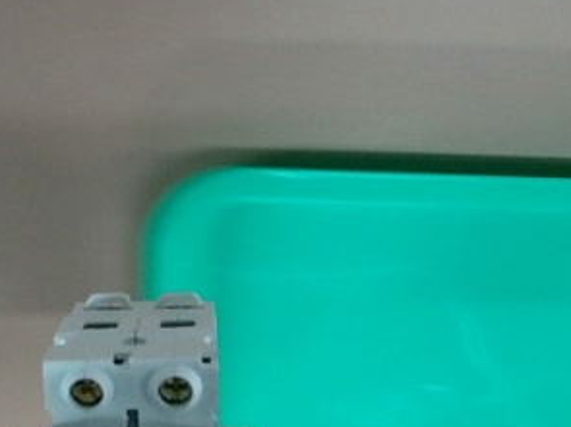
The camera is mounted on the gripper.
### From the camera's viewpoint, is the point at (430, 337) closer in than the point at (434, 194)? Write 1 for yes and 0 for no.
0

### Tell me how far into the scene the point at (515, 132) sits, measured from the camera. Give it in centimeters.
Approximately 31.8 centimeters.

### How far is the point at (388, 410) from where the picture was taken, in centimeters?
38.0 centimeters or so.

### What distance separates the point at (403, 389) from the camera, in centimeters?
Somewhere near 37.5 centimeters.

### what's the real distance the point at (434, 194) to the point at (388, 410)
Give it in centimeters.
About 12.9 centimeters.

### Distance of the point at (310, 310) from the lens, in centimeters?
I'd estimate 34.7 centimeters.

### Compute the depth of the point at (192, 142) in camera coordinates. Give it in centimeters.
It's roughly 30.3 centimeters from the lens.

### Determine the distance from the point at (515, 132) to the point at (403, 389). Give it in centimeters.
I get 13.6 centimeters.

